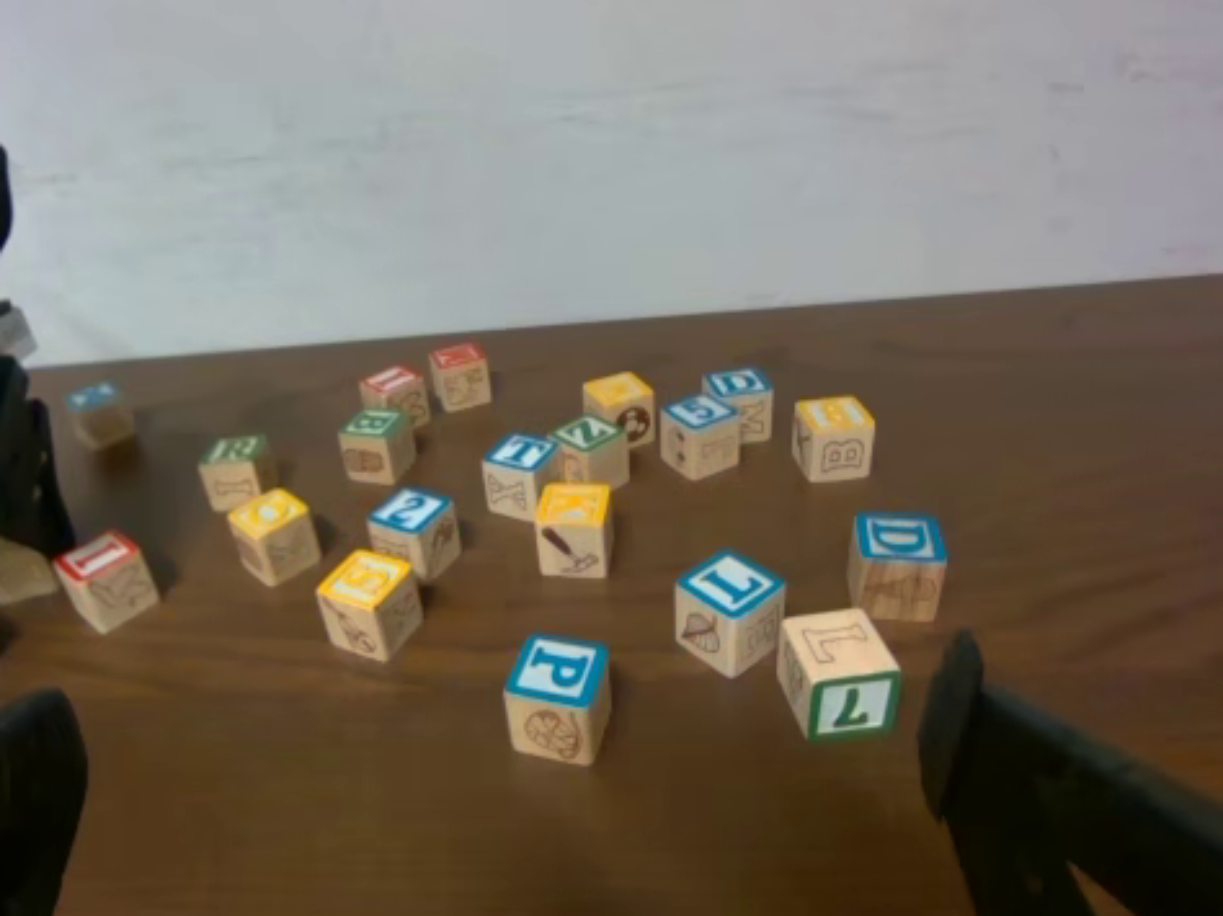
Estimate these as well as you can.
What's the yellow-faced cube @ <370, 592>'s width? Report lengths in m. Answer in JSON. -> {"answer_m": 0.047}
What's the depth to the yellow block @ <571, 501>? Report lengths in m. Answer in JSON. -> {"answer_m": 0.369}
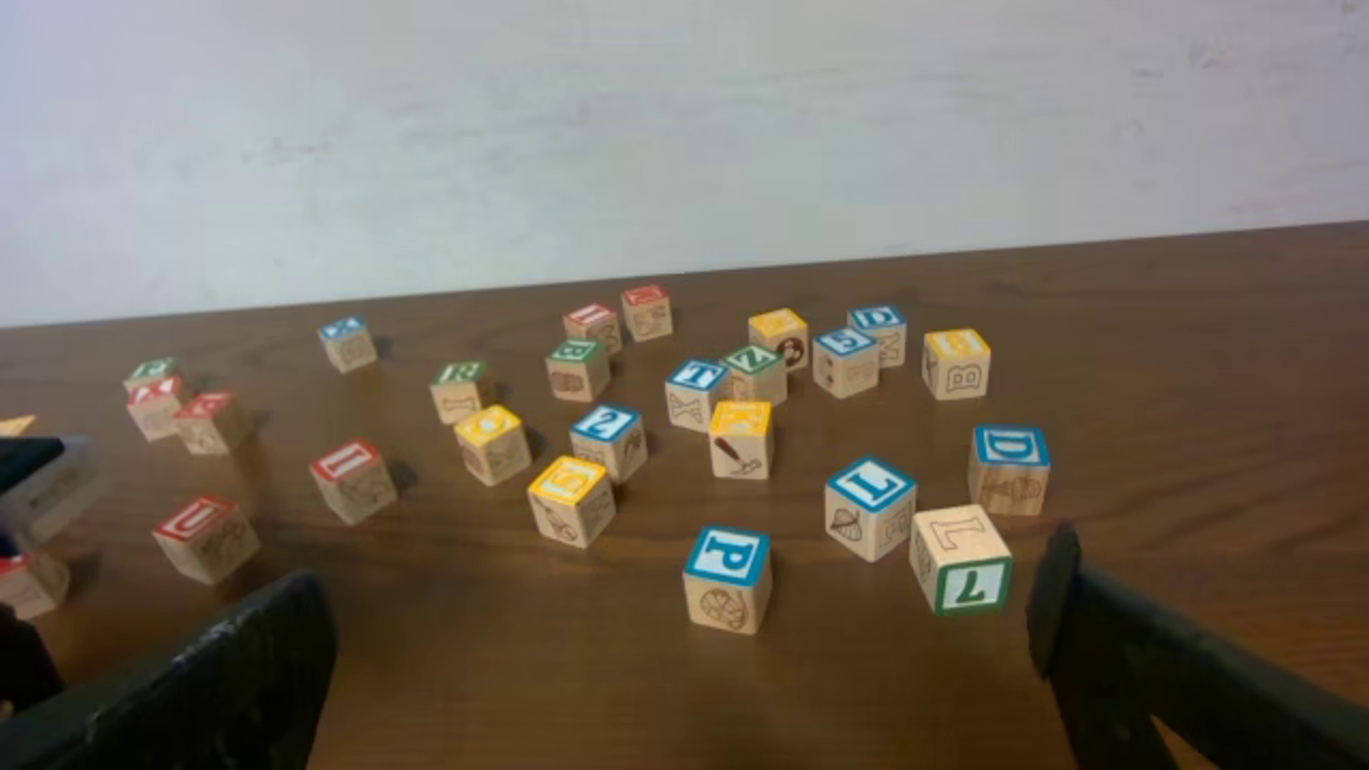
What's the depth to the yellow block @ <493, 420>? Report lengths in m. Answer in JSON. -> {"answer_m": 0.396}
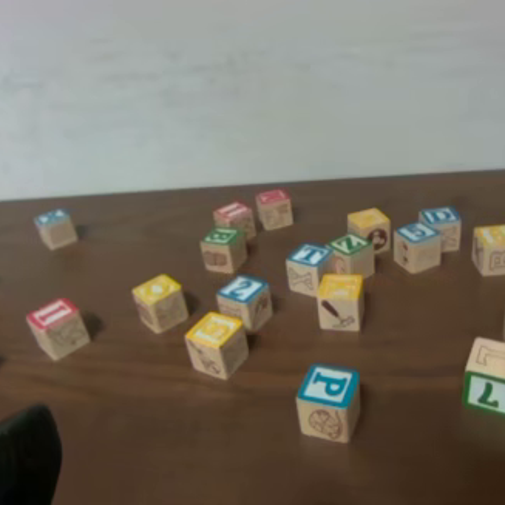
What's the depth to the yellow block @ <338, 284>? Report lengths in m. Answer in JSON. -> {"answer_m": 0.371}
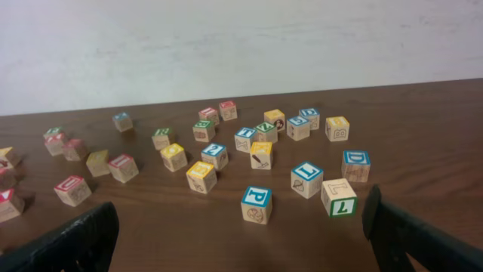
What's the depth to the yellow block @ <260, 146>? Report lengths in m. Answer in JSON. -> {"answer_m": 0.370}
